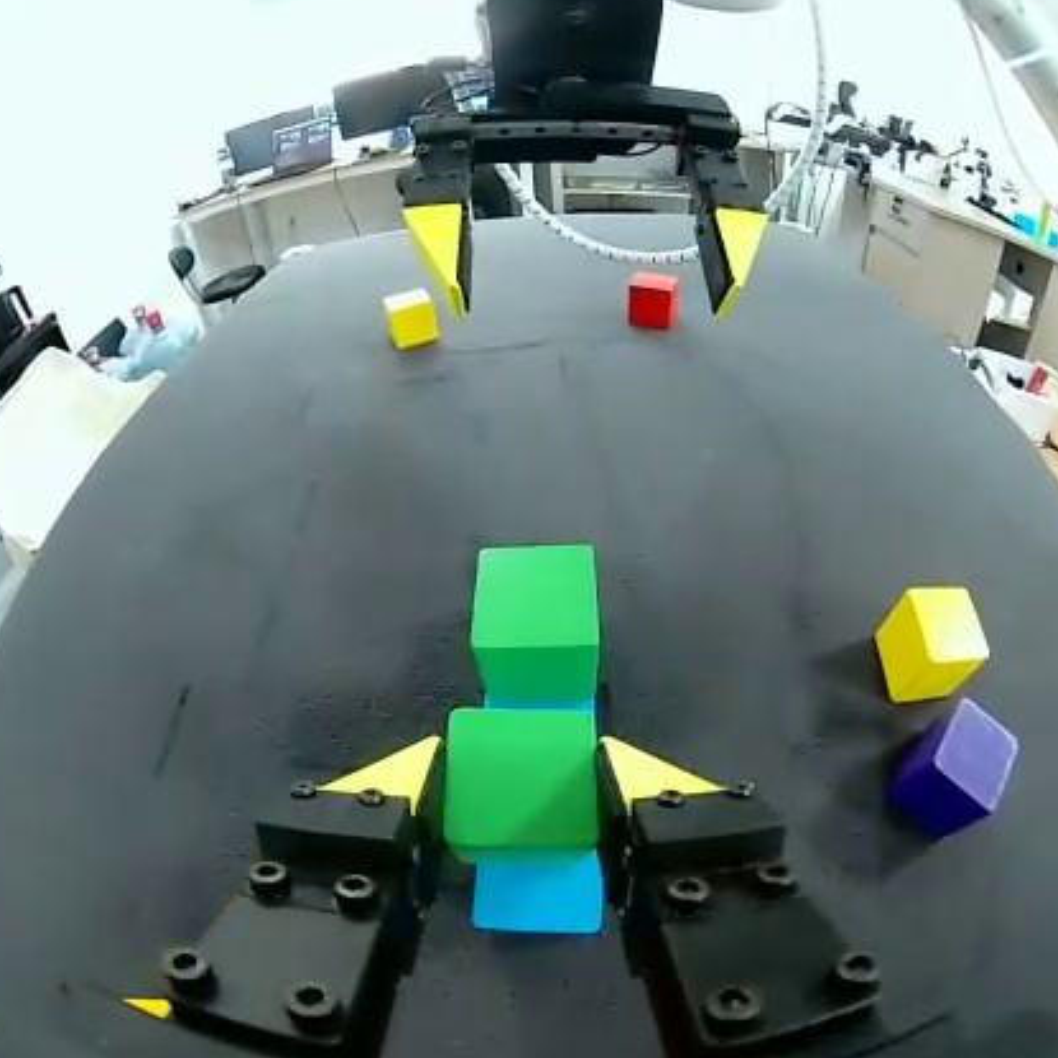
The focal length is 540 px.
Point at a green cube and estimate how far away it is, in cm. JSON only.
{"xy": [536, 630], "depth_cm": 12.5}
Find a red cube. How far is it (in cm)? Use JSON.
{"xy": [651, 289], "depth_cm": 32.8}
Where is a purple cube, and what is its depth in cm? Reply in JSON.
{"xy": [949, 778], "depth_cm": 10.9}
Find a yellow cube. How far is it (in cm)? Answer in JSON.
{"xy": [934, 646], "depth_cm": 13.8}
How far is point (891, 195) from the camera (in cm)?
125.3
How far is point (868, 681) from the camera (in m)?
0.165
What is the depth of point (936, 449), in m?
0.248
